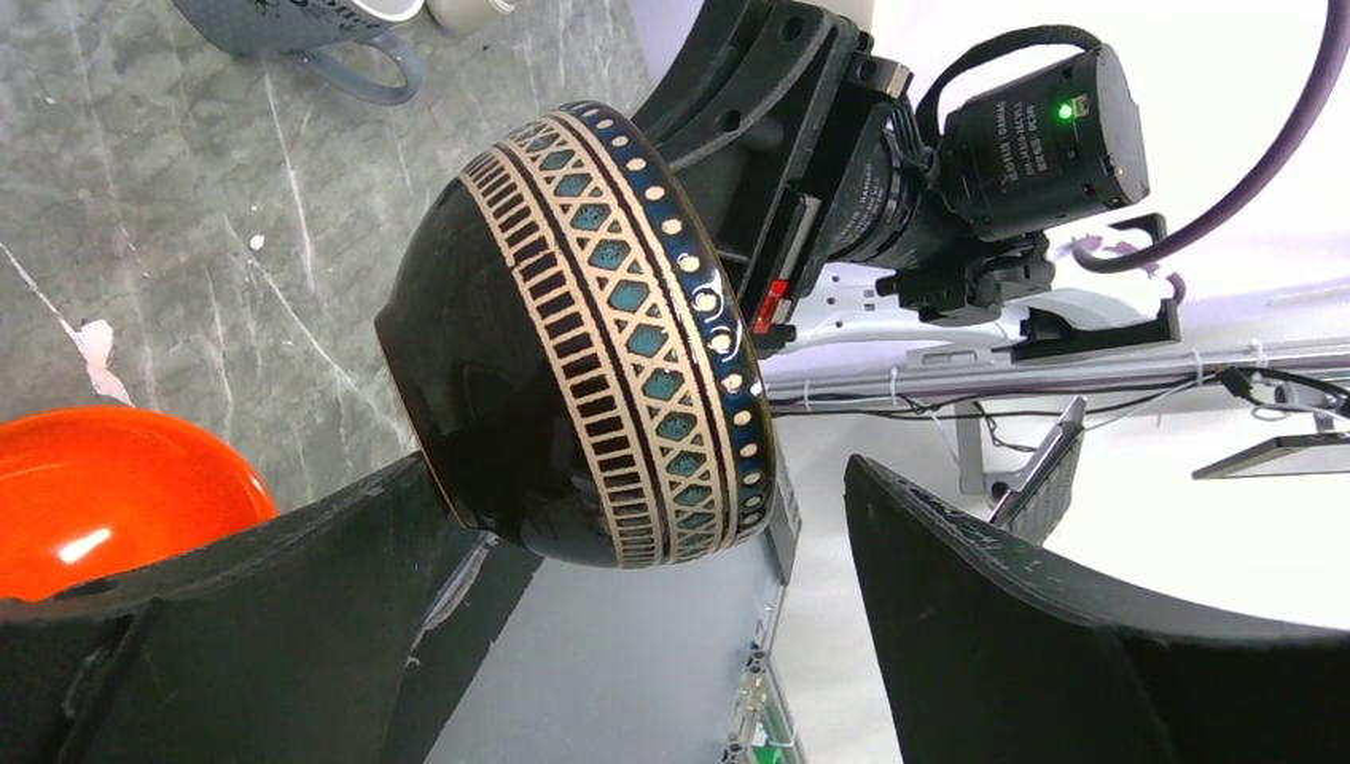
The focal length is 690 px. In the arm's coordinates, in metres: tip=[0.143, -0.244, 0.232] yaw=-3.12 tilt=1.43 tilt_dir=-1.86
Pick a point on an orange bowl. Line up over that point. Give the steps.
Orange bowl: pixel (128, 486)
Where the gripper would land: (145, 513)
Error right in the image ≈ -0.008 m
Error up in the image ≈ 0.008 m
Image right, in the arm's axes = (cos(yaw), sin(yaw)) = (cos(-3.12), sin(-3.12)) = (-1.000, -0.022)
Image up, in the arm's axes = (-sin(yaw), cos(yaw)) = (0.022, -1.000)
Move = error right · image right + error up · image up = -0.008 · (-1.000, -0.022) + 0.008 · (0.022, -1.000) = (0.008, -0.008) m
Target = tip + move = (0.143, -0.244) + (0.008, -0.008) = (0.151, -0.252) m
Length of the move = √(0.008² + (-0.008)²) = 0.011 m
Lined up before the move (within 0.02 m)? 0.011 < 0.02, so yes
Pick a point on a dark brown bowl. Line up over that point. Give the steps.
Dark brown bowl: pixel (559, 327)
Where the gripper would land: (145, 513)
Error right in the image ≈ -0.041 m, after correcting for the viewing angle (in raw pixels, the point is right of the landing spot)
Error up in the image ≈ 0.015 m
Image right, in the arm's axes = (cos(yaw), sin(yaw)) = (cos(-3.12), sin(-3.12)) = (-1.000, -0.022)
Image up, in the arm's axes = (-sin(yaw), cos(yaw)) = (0.022, -1.000)
Move = error right · image right + error up · image up = -0.041 · (-1.000, -0.022) + 0.015 · (0.022, -1.000) = (0.041, -0.014) m
Target = tip + move = (0.143, -0.244) + (0.041, -0.014) = (0.184, -0.258) m
Length of the move = √(0.041² + (-0.014)²) = 0.043 m
Lined up before the move (within 0.02 m)? 0.043 ≥ 0.02, so no
